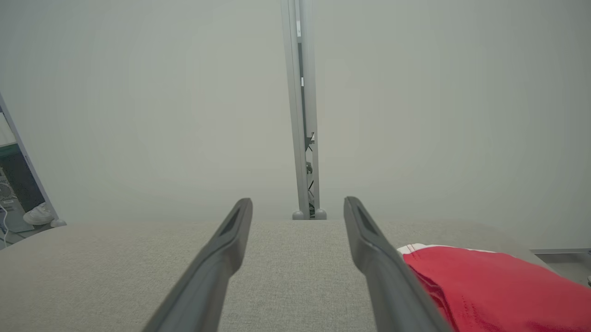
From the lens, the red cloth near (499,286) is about 18 centimetres away.
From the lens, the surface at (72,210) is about 87 centimetres away.
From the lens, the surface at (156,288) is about 31 centimetres away.
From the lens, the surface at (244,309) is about 27 centimetres away.
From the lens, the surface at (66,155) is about 79 centimetres away.
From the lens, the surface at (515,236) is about 72 centimetres away.
